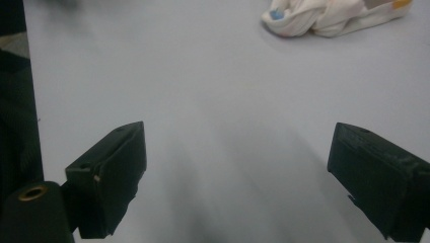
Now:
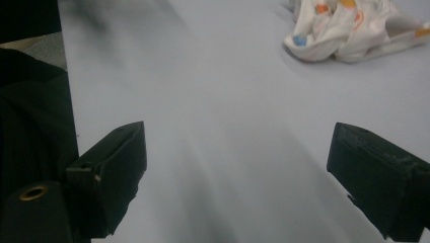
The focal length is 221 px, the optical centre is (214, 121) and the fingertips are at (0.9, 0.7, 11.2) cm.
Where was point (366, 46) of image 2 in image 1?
[344, 17]
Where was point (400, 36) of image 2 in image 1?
[377, 8]
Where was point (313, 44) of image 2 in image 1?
[290, 16]
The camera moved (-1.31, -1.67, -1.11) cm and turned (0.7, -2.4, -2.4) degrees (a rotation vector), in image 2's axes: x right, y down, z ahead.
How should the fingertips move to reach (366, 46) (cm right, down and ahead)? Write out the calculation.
Same point in image 1: (344, 17)
Lens distortion: small
With the camera's turn undone = (344, 17) rotated by (-0.7, 2.4, 2.4) degrees = (360, 23)
Parallax in y = 23 - 46 = -23 px
Pixels from centre = 23 - 121 = -98 px
Depth = (focal length * move down - pixels from centre * move ahead) / parallax = (221 * (-1.67) - (-98) * (-1.11)) / (-23) = (-369.07 - 108.78) / (-23) = -477.85 / (-23) = 20.8 cm
Right of the camera ≈ 14.4 cm
Down from the camera ≈ -7.2 cm
Offset = (right, down, depth) - fingertips = (14.4, -7.2, 20.8) - (0.9, 0.7, 11.2) = (13.5, -7.9, 9.6) cm
Between the fingers? no
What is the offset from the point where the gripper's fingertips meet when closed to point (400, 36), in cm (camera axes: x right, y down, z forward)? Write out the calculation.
Same point in image 1: (377, 8)
Lens distortion: small
With the camera's turn undone = (377, 8) rotated by (-0.7, 2.4, 2.4) degrees = (395, 15)
Parallax in y = 15 - 36 = -21 px
Pixels from centre = 15 - 121 = -106 px
Depth = (focal length * move down - pixels from centre * move ahead) / parallax = (221 * (-1.67) - (-106) * (-1.11)) / (-21) = (-369.07 - 117.66) / (-21) = -486.73 / (-21) = 23.2 cm
Right of the camera = (x - centre x) * depth / focal length = (400 - 214) * 23.2 / 221 = 19.5 cm
Down from the camera = (y - centre y) * depth / focal length = (36 - 121) * 23.2 / 221 = -8.9 cm
Offset = (right, down, depth) - fingertips = (19.5, -8.9, 23.2) - (0.9, 0.7, 11.2) = (18.6, -9.6, 12.0) cm
Between the fingers? no
